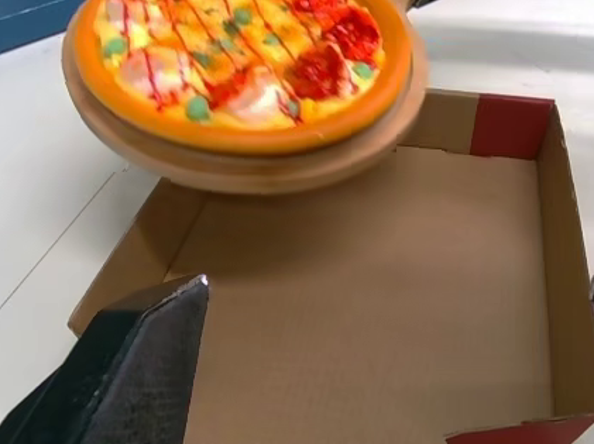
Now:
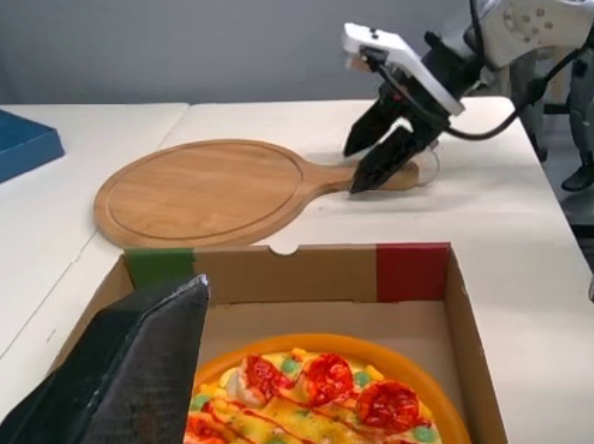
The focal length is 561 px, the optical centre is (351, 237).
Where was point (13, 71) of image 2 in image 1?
out of view
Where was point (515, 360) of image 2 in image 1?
out of view
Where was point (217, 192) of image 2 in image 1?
hidden
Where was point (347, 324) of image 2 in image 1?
[436, 171]
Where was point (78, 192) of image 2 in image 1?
hidden
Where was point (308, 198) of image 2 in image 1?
hidden
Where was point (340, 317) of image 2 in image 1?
[429, 164]
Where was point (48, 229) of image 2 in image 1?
hidden
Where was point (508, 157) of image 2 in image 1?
out of view
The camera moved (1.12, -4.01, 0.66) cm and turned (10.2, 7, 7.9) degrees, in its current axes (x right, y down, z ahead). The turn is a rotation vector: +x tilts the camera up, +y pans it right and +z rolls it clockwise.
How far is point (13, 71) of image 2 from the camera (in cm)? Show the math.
In image 1: out of view, so can't triangulate
Depth by eye ≈ 79.0 cm
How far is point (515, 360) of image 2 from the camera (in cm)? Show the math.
In image 1: out of view, so can't triangulate
Depth by eye ≈ 34.8 cm
